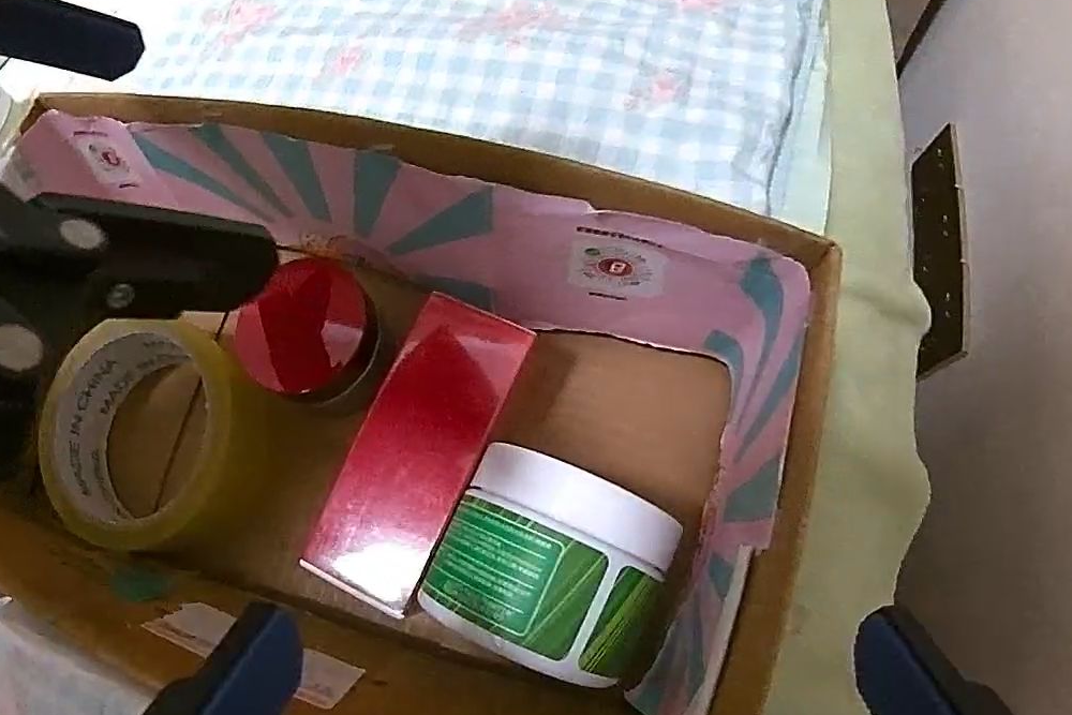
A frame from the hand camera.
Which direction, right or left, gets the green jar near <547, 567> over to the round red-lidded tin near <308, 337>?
left
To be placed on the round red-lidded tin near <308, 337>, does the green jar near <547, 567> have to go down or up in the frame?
up
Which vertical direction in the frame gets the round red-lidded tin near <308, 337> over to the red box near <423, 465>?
down
